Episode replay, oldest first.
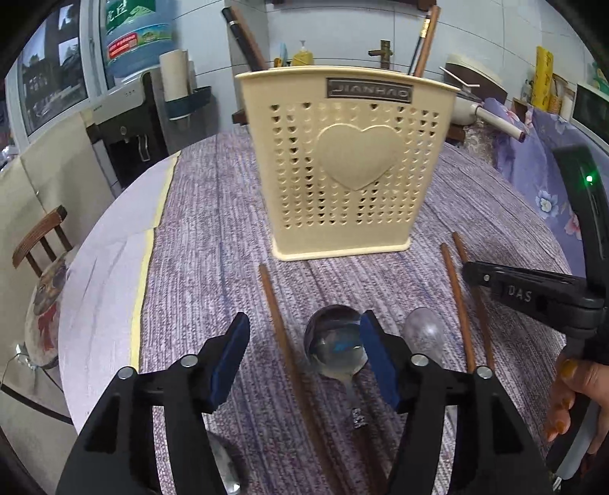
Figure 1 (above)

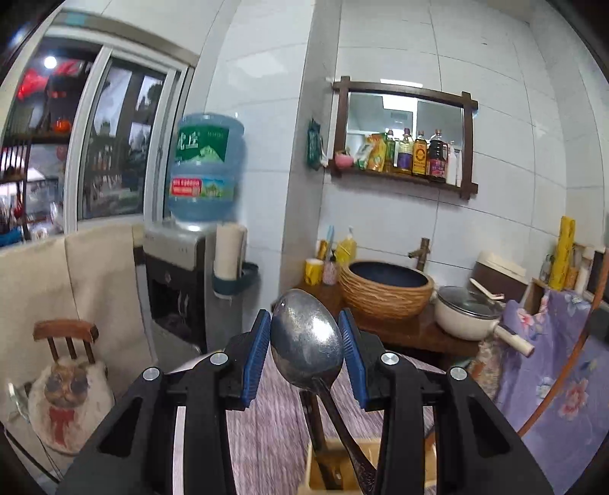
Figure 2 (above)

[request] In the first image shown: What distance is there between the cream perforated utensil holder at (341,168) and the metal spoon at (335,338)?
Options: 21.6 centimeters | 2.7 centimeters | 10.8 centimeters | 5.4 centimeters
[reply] 10.8 centimeters
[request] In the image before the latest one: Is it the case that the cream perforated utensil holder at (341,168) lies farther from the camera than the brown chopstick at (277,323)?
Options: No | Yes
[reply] No
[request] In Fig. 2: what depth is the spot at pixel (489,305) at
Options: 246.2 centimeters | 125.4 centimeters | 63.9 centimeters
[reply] 63.9 centimeters
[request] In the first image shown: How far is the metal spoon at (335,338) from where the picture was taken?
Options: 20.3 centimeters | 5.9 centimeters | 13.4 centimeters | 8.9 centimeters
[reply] 13.4 centimeters
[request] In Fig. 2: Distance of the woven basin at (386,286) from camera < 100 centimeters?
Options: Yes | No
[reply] Yes
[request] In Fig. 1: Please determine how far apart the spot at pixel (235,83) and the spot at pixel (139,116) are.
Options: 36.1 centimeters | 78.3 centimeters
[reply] 36.1 centimeters
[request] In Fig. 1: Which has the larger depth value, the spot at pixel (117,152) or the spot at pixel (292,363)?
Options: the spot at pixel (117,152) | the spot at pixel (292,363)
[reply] the spot at pixel (117,152)
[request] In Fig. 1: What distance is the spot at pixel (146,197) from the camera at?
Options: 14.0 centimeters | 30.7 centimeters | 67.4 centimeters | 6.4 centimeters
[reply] 30.7 centimeters
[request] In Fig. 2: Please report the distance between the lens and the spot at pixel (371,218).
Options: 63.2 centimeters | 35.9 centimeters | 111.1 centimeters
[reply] 111.1 centimeters
